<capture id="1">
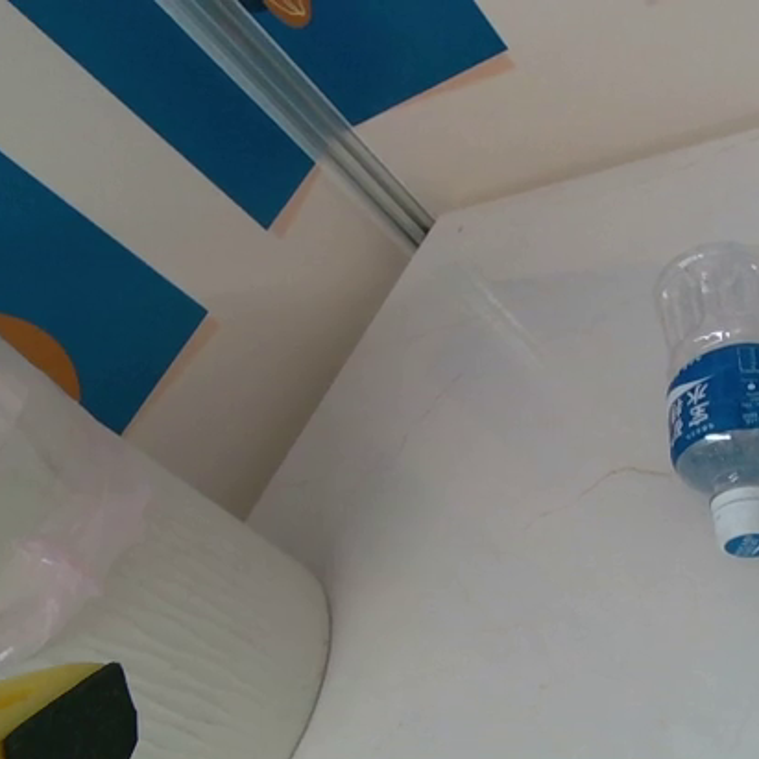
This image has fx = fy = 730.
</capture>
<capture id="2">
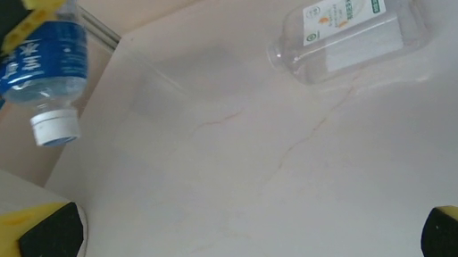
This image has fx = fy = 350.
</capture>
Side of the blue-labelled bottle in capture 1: right.
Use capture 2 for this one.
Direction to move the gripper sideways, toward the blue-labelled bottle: left.
